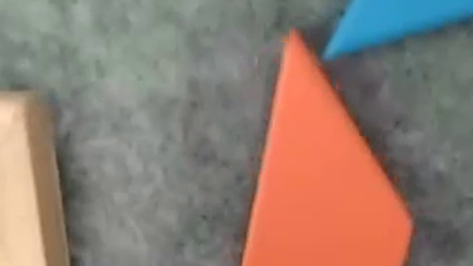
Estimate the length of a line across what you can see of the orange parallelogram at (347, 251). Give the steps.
True size ≈ 2.6 cm
Endpoints: (248, 232), (404, 263)
Apparent size = √((404 − 248)² + (263 − 232)²) = 159 px
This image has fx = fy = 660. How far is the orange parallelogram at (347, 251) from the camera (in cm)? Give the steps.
Distance = focal length × true size / apparent size = 660 × 2.6 / 159 = 10.8 cm
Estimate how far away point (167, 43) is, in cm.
10.6
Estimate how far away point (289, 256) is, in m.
0.109
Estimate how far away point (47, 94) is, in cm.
11.0
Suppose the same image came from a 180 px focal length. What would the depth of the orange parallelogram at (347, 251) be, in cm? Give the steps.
Distance = focal length × true size / apparent size = 180 × 2.6 / 159 = 2.9 cm
